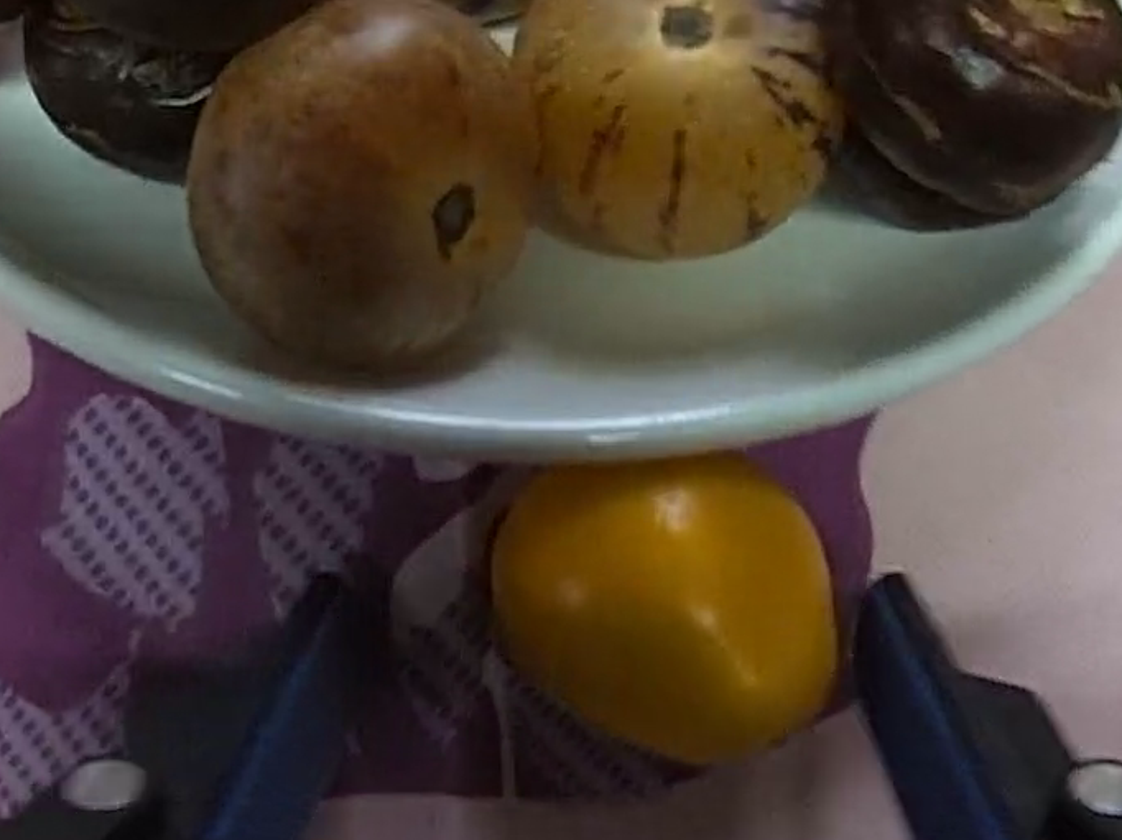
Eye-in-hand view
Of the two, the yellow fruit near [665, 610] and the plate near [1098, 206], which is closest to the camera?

yellow fruit

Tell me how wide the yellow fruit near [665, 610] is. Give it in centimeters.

3.9

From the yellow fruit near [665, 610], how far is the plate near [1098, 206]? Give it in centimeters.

8.2

